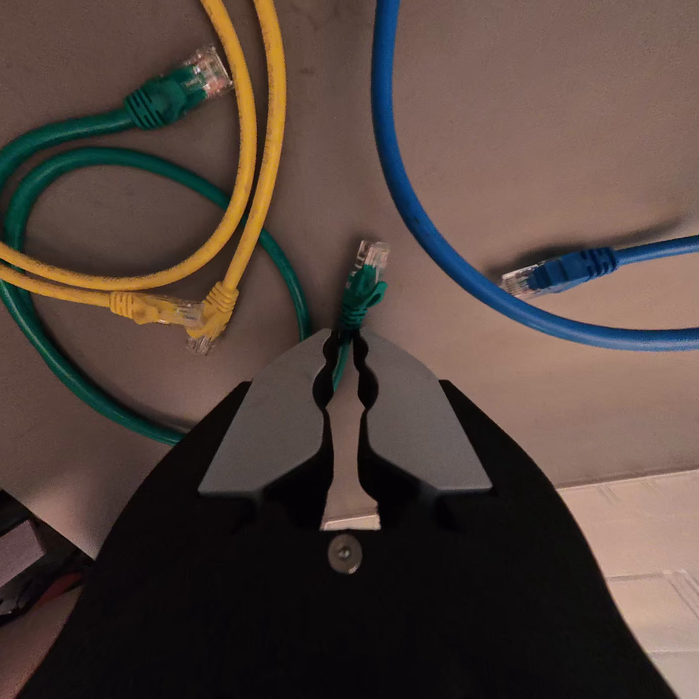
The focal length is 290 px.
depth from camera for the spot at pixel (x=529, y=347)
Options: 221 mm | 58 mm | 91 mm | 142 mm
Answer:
142 mm
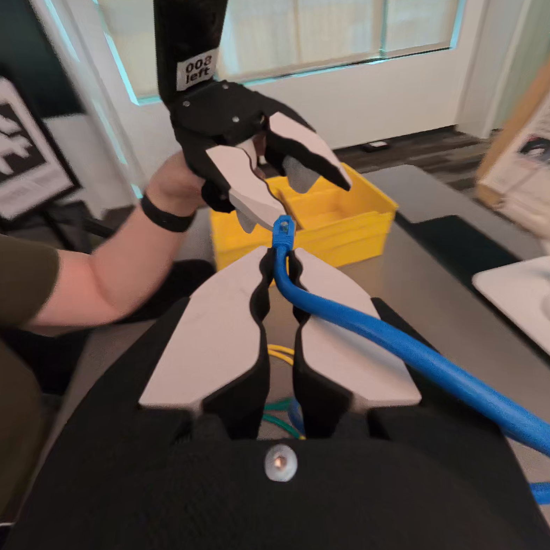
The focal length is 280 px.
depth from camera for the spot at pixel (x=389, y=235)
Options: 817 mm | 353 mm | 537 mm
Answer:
537 mm
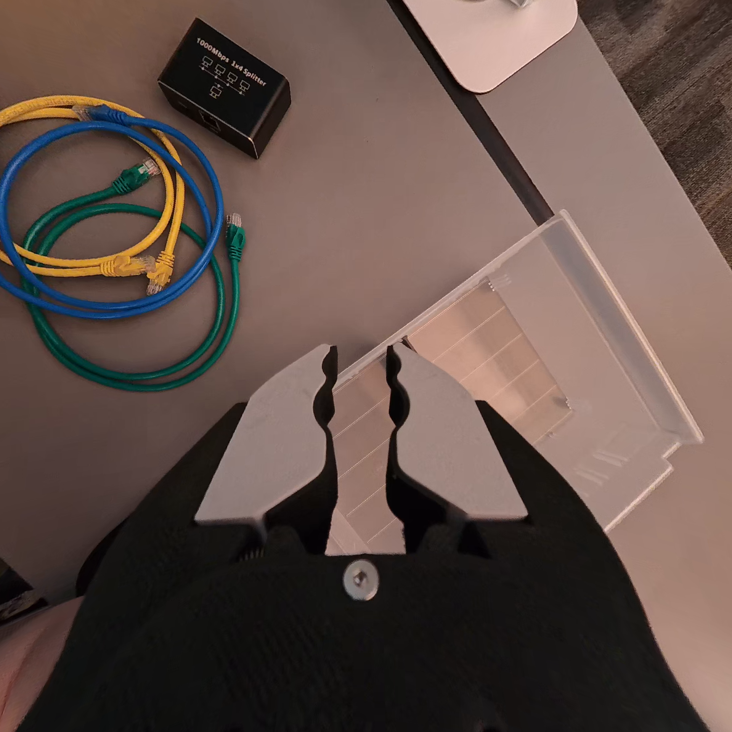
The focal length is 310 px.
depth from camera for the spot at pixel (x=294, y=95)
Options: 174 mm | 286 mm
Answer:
286 mm
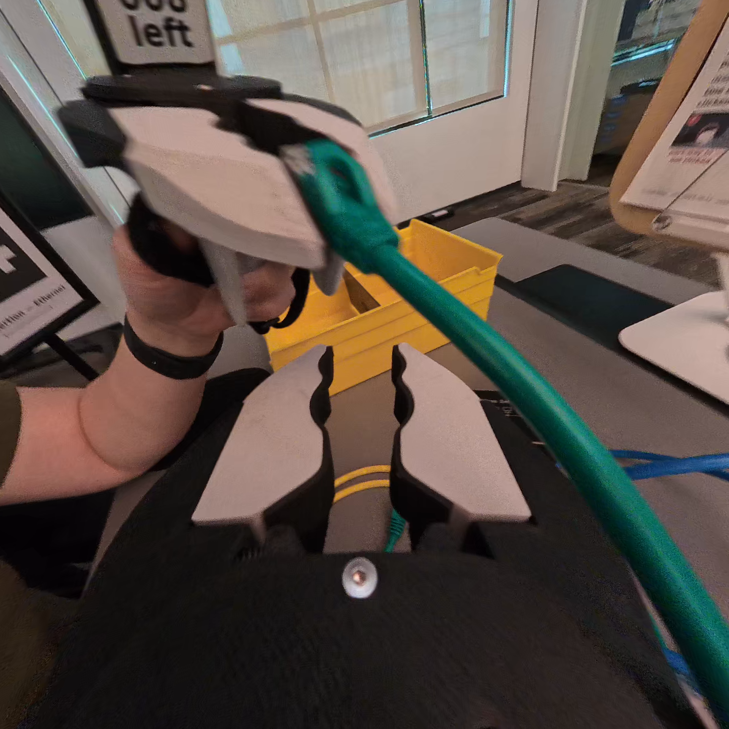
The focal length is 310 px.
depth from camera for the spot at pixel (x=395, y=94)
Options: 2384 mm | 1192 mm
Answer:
2384 mm
